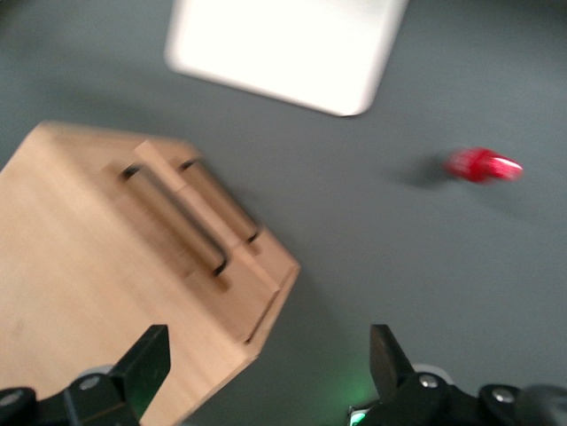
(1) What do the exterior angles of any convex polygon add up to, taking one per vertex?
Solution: They always add up to 360 degrees.
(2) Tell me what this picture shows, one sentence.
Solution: A blurry view down onto a grey surface holding a light wooden box with dark handles, a small shiny red object and a white rounded panel, with black gripper parts along the bottom edge.
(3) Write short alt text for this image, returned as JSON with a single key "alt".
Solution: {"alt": "Blurry overhead view of a wooden box with dark handles, a small red object and a white panel on a grey surface, with black gripper parts at the bottom"}
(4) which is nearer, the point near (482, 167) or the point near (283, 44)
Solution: the point near (482, 167)
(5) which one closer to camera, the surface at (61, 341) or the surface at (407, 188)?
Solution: the surface at (61, 341)
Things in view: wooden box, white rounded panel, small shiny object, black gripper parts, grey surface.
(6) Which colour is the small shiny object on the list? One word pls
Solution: Red
